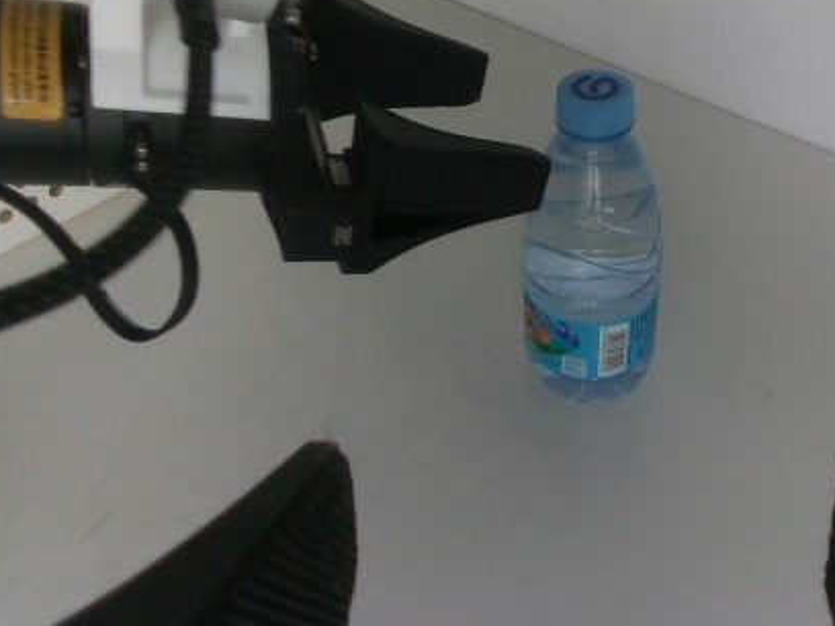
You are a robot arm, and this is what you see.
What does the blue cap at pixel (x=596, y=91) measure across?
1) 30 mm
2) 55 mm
1
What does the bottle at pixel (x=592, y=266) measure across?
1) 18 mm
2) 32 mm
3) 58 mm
3
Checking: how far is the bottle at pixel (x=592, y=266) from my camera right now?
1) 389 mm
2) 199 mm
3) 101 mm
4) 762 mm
1
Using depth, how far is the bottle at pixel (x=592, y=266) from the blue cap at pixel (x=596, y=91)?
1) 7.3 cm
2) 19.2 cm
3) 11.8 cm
1
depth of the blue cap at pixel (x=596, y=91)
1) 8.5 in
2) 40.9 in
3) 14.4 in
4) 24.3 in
3
